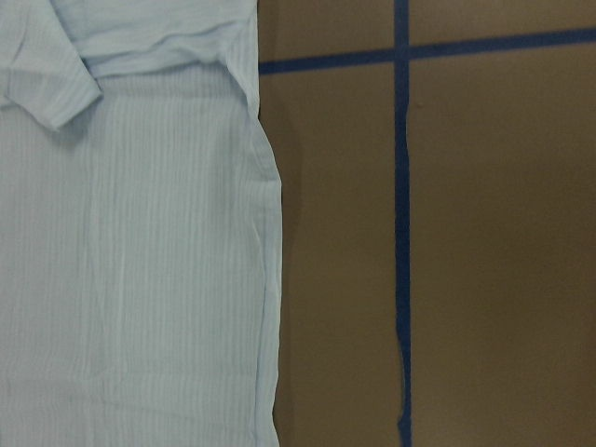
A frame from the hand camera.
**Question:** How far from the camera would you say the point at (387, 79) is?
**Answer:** Close to 30 centimeters.

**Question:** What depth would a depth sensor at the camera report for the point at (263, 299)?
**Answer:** 31 centimeters or so.

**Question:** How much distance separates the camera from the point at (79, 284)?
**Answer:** It's roughly 35 centimeters from the lens.

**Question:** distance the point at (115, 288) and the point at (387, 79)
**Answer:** 26 centimeters

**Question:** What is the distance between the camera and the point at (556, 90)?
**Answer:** The camera is 27 centimeters from the point at (556, 90).

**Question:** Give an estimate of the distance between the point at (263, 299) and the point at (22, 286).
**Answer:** 21 centimeters

